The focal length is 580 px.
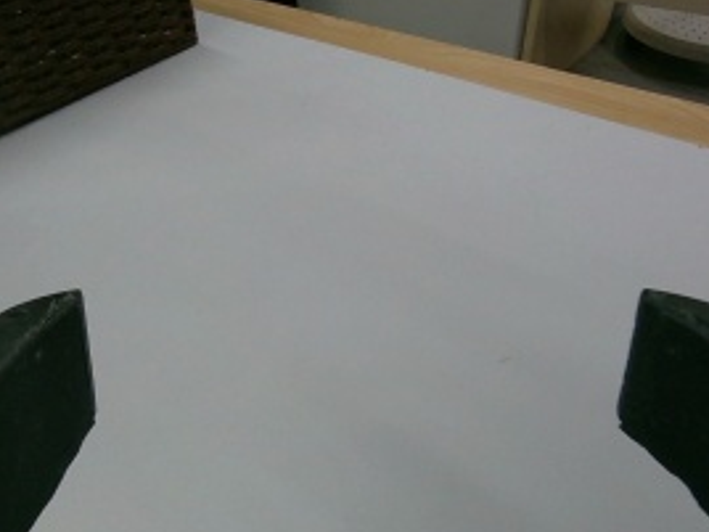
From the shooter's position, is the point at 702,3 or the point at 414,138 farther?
the point at 702,3

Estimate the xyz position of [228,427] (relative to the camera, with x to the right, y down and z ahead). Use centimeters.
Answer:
(-5.3, 6.7, 23.5)

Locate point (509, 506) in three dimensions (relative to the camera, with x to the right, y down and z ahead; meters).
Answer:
(0.055, 0.086, 0.210)

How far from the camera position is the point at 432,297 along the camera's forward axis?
0.29m

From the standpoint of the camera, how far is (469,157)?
1.232 ft

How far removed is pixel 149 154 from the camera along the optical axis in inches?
15.49

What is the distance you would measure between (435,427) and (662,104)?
13.66 inches

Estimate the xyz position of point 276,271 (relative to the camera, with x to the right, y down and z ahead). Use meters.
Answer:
(-0.042, 0.003, 0.303)

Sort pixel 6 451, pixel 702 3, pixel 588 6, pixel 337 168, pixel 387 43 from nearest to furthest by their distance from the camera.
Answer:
pixel 6 451, pixel 337 168, pixel 387 43, pixel 702 3, pixel 588 6

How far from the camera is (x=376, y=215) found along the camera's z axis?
33.6cm

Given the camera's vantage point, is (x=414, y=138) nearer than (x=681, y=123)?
Yes

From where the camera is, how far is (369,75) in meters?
0.47

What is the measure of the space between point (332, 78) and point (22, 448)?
43.5 cm

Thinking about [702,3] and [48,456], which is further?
[702,3]

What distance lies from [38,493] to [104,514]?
157mm

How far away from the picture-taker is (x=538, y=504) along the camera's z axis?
211 mm

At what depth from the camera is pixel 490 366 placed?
256mm

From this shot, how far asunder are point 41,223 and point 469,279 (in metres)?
0.26

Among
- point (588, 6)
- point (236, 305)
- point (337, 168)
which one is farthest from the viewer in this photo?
point (588, 6)

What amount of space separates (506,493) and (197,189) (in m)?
0.25

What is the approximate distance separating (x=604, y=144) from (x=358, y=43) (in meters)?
0.27

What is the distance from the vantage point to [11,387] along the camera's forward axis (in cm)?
6.8

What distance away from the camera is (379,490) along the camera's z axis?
0.704ft
